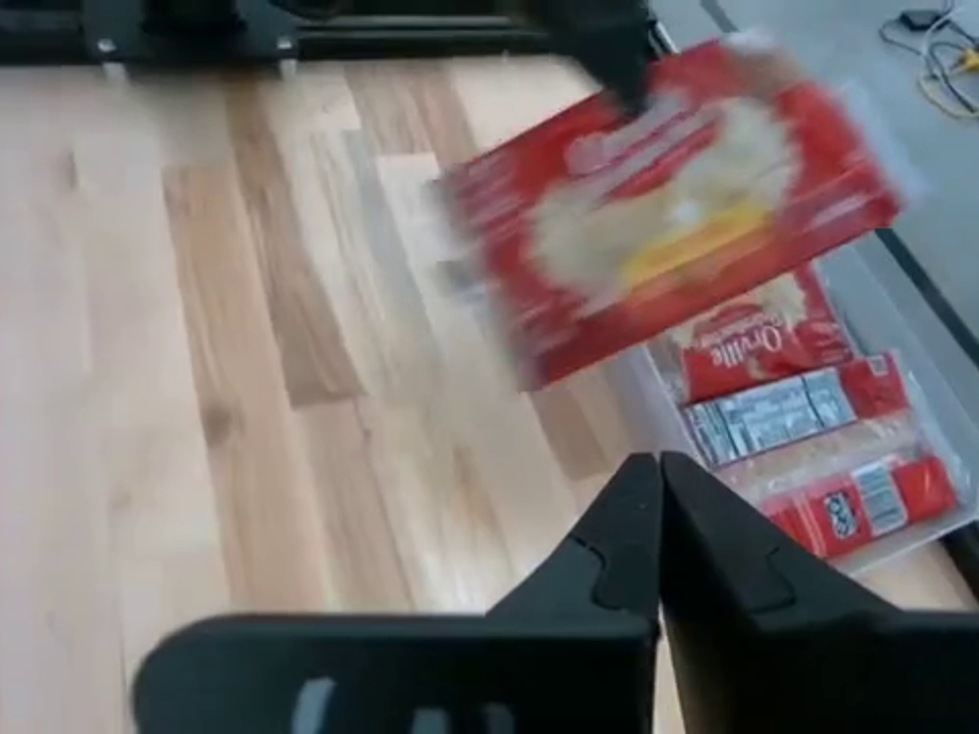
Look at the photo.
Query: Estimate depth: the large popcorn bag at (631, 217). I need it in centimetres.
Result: Its depth is about 27 cm.
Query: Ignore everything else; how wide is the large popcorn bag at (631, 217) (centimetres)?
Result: Looks like 9 cm.
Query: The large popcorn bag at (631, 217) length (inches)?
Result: Best guess, 7 in.
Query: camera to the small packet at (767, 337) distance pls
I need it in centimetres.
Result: It's 41 cm away.
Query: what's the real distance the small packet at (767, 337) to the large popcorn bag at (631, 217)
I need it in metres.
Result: It comes to 0.17 m.
